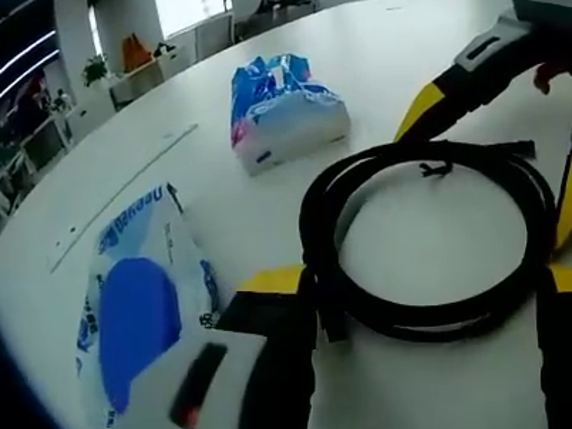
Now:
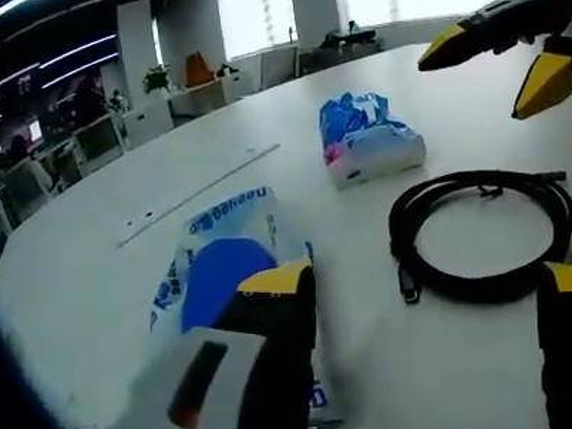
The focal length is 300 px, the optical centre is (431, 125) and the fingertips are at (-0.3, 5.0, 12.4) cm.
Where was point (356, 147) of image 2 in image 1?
[263, 121]
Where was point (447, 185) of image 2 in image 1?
[374, 160]
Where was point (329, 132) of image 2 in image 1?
[236, 106]
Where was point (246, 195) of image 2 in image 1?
[145, 199]
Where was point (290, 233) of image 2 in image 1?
[186, 248]
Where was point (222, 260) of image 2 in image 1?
[127, 286]
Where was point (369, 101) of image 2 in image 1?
[280, 64]
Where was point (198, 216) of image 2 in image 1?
[105, 230]
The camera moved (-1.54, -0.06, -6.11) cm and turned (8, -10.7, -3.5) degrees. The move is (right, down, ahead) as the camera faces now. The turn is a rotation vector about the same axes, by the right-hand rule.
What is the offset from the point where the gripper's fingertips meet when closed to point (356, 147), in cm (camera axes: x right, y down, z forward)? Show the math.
Match in image 1: (263, 121)
Lens distortion: too large to triangulate
Estimated depth ~ 28.3 cm
Right of the camera ~ -7.3 cm
Down from the camera ~ 2.1 cm
From the fingertips = (right, down, depth) - fingertips = (-7.3, 2.1, 28.3) - (-0.3, 5.0, 12.4) = (-7.0, -2.9, 15.9) cm
Would the fingertips close on that exact spot? no
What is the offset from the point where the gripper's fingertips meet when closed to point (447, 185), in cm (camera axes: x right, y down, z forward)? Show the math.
Match in image 1: (374, 160)
Lens distortion: small
Corrected for the turn = (374, 160) rotated by (-8, 10.7, 3.5) degrees = (427, 201)
Parallax in x = 427 - 447 = -20 px
Pixels from centre = 427 - 431 = -4 px
Depth = (focal length * move right - pixels from centre * move ahead) / parallax = (300 * (-1.54) - (-4) * (-6.11)) / (-20) = (-462 - 24.44) / (-20) = -486.44 / (-20) = 24.3 cm
Right of the camera = (x - centre x) * depth / focal length = (447 - 431) * 24.3 / 300 = 1.3 cm
Down from the camera = (y - centre y) * depth / focal length = (185 - 125) * 24.3 / 300 = 4.9 cm
From the fingertips = (right, down, depth) - fingertips = (1.3, 4.9, 24.3) - (-0.3, 5.0, 12.4) = (1.6, -0.1, 11.9) cm
Would the fingertips close on that exact spot? no
